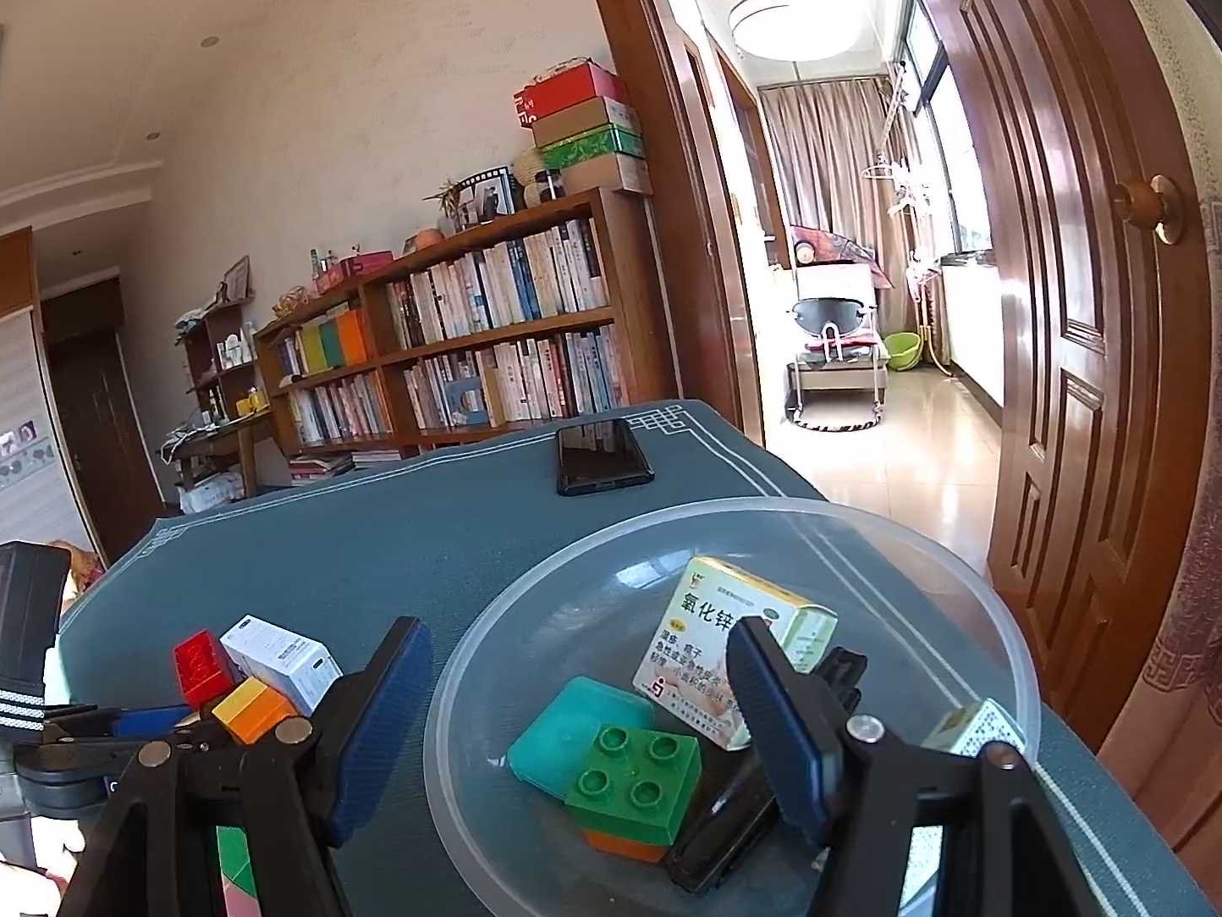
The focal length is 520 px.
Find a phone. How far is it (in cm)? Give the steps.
Position in the image: (599, 455)
Endpoints: (559, 463), (640, 448)
Size in pixels = √((640 − 559)² + (463 − 448)²) = 82 px
True size ≈ 7.3 cm
Depth = focal length × true size ÷ size in pixels = 520 × 7.3 ÷ 82 = 46.3 cm
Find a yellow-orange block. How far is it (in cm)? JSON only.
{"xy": [251, 708], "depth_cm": 18.7}
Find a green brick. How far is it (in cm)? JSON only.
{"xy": [632, 787], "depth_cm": 12.9}
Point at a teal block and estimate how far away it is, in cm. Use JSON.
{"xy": [547, 754], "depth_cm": 17.0}
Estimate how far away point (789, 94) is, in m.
3.420
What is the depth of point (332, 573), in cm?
36.6
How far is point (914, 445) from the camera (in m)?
2.235
